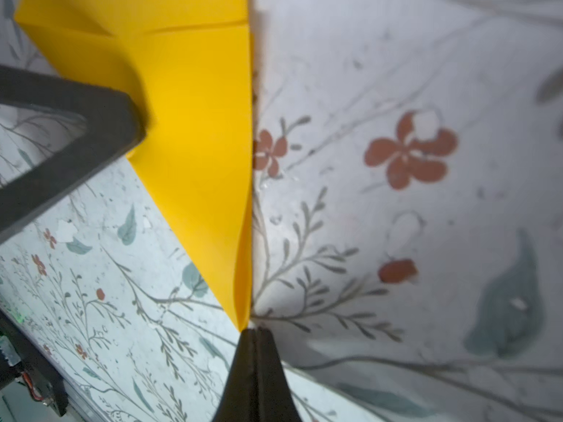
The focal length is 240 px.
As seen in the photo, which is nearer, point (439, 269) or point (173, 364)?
point (439, 269)

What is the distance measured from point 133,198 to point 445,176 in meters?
0.112

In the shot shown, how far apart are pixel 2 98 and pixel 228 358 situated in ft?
0.390

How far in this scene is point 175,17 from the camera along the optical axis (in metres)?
0.065

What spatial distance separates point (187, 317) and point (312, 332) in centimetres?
6.3

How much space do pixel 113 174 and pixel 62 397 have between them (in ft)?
0.996

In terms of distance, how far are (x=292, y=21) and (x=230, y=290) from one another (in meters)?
0.084

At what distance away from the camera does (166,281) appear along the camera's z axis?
0.112m

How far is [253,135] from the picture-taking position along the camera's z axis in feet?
0.234

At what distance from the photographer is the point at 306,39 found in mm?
58

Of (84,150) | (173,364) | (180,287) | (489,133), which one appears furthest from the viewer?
(173,364)

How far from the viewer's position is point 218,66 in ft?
0.217

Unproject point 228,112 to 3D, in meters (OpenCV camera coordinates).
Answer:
(-0.016, -0.027, 0.070)

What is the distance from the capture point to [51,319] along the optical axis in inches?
7.98

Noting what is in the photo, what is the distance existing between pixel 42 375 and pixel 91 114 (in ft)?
1.043

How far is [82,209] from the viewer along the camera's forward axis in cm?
12.3

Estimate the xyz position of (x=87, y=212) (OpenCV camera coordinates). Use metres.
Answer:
(-0.106, 0.001, 0.123)

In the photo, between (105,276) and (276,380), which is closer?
(276,380)

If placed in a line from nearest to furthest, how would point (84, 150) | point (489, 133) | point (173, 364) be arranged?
1. point (489, 133)
2. point (84, 150)
3. point (173, 364)

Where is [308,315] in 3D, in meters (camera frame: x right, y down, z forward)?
(0.009, 0.033, 0.085)

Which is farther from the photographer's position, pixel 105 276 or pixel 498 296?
pixel 105 276

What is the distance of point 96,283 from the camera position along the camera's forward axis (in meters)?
0.144

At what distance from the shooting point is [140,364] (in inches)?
5.98
